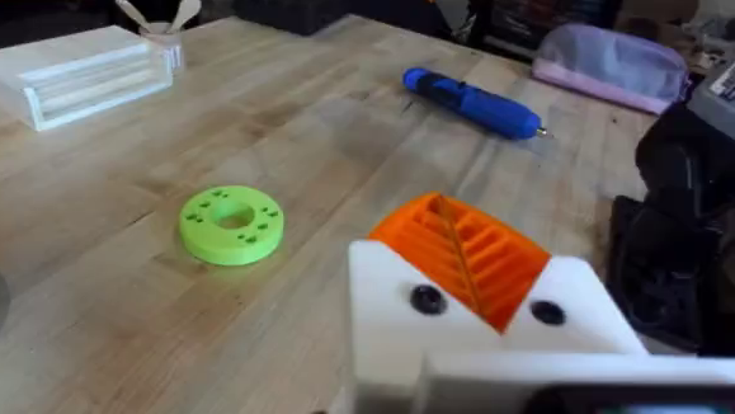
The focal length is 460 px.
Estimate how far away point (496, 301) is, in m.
0.115
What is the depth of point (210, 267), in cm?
38.5
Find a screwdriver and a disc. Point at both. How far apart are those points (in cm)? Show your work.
Screwdriver: pixel (470, 100), depth ≈ 64.0 cm
Disc: pixel (231, 222), depth ≈ 41.9 cm
Gap in the image plane ≈ 32.4 cm
Depth gap = 64.0 − 41.9 = 22.1 cm
Straight-line distance = √(gap in the image plane² + depth gap²) = √(32.4² + 22.1²) = 39.2 cm
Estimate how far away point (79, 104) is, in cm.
55.2
